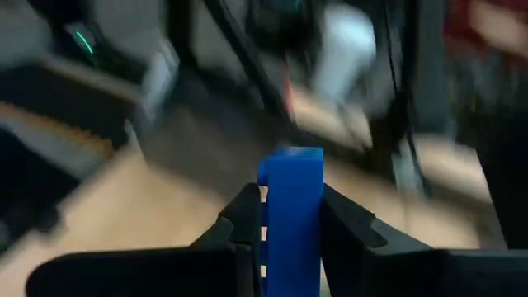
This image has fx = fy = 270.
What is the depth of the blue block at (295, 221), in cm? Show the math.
Physical size ≈ 1.7 cm
Endpoints: (267, 223), (318, 221)
Size in pixels = √((318 − 267)² + (223 − 221)²) = 51 px
Distance = focal length × physical size / size in pixels = 270 × 1.7 / 51 = 9.0 cm
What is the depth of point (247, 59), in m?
0.383
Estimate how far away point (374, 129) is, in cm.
41.4
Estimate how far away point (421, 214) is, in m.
0.429
